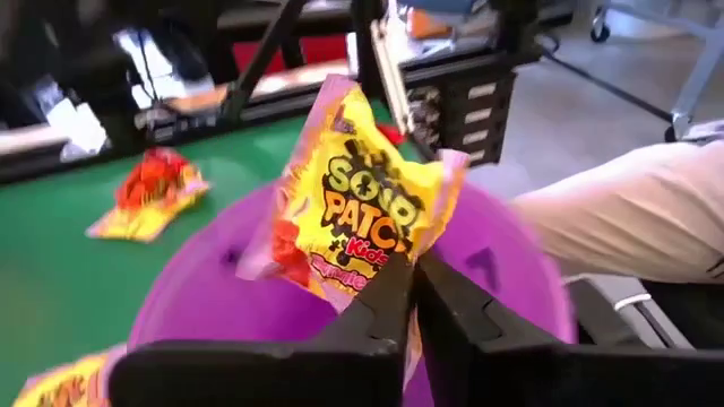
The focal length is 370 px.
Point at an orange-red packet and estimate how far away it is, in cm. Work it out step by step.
Location: (164, 185)
Opposite edges: (124, 237), (185, 159)
Span in pixels = √((185 - 124)² + (237 - 159)²) = 99 px
Actual span ≈ 10.7 cm
Distance from the camera = focal length × actual span / span in pixels = 370 × 10.7 / 99 = 40.0 cm
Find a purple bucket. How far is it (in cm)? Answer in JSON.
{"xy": [205, 305], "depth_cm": 18.6}
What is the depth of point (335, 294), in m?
0.119
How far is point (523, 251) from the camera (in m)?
0.170
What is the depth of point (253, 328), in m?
0.223
